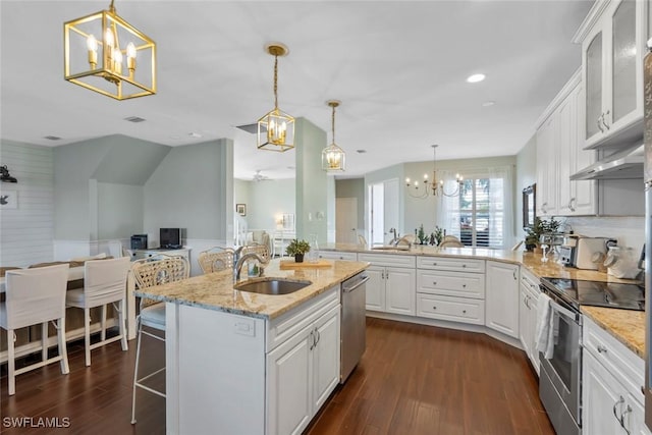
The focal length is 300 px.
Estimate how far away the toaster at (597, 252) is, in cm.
252.9
